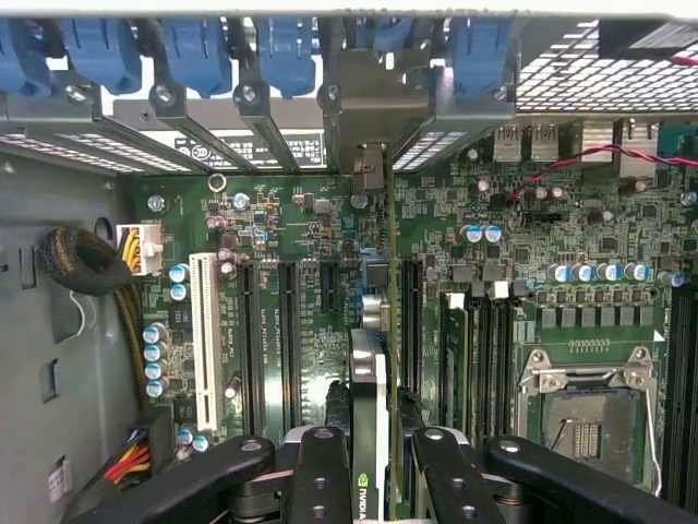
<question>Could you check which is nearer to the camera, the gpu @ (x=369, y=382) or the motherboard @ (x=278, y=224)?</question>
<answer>Going with the gpu.</answer>
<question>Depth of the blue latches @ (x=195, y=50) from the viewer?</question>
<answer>8.8 centimeters or so.</answer>
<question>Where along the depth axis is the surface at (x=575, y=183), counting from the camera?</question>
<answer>Roughly 21.7 centimeters.</answer>
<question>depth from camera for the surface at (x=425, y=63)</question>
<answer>Roughly 10.3 centimeters.</answer>
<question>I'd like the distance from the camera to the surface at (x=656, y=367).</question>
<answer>It's roughly 22.8 centimeters from the lens.</answer>
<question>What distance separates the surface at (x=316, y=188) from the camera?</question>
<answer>Around 21.4 centimeters.</answer>
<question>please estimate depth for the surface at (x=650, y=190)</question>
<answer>The camera is 22.0 centimeters from the surface at (x=650, y=190).</answer>
